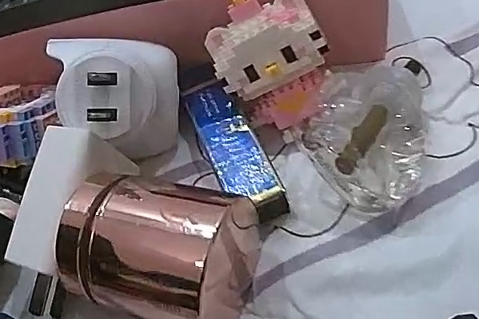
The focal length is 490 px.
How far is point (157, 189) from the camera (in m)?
0.15
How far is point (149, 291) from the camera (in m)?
0.13
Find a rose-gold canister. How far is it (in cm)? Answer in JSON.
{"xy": [164, 257], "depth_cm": 13.2}
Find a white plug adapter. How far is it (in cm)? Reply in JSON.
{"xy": [113, 104], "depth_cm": 16.5}
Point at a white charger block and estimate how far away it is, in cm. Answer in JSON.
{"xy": [49, 193], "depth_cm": 15.4}
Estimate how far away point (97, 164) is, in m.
0.16
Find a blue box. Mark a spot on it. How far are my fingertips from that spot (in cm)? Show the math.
Where the fingertips would meet: pixel (232, 315), depth ~ 12.9 cm
Blue box: pixel (232, 146), depth ~ 18.3 cm
Forward = object depth - fingertip depth = 18.3 - 12.9 = 5.4 cm
Right of the fingertips ~ 0.0 cm
Down from the fingertips ~ -4.9 cm
Straight-line distance = sqrt(forward**2 + right**2 + down**2) = sqrt(5.4**2 + 0.0**2 + (-4.9)**2) = 7.3 cm
